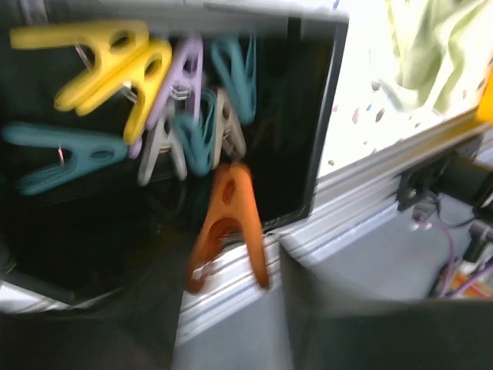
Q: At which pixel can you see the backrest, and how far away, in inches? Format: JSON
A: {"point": null, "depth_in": null}
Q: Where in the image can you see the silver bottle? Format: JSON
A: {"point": null}
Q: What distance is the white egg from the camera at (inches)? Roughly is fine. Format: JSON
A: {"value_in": null}
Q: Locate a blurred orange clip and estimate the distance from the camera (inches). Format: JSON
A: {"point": [226, 223], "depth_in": 5}
